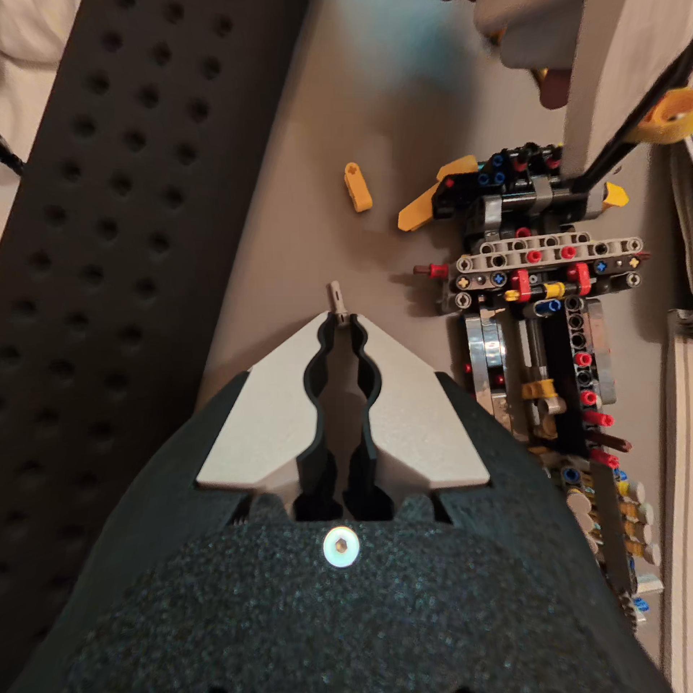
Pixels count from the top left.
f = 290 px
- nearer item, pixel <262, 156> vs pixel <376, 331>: pixel <376, 331>
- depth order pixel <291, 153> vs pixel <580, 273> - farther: pixel <291, 153>
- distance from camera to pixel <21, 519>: 0.123 m
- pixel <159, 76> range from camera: 0.134 m
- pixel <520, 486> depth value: 0.062 m
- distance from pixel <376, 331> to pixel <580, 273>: 0.100 m
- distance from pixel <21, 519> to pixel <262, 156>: 0.198 m
